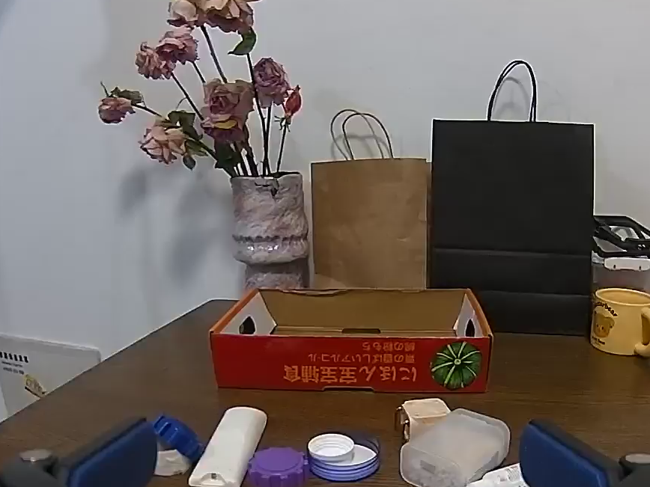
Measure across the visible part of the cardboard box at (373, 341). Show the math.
Real span ≈ 32.5 cm
Edge pixels: (210, 341), (491, 341)
Apparent span = 491 - 210 = 281 px
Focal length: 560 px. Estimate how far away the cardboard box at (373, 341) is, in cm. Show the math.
Distance from the camera = focal length · real span / apparent span = 560 · 32.5 / 281 = 64.8 cm
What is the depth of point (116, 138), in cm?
109.2
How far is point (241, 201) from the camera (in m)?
0.912
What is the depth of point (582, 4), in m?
0.788
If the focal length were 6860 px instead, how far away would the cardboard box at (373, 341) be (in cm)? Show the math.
Distance from the camera = focal length · real span / apparent span = 6860 · 32.5 / 281 = 793.4 cm
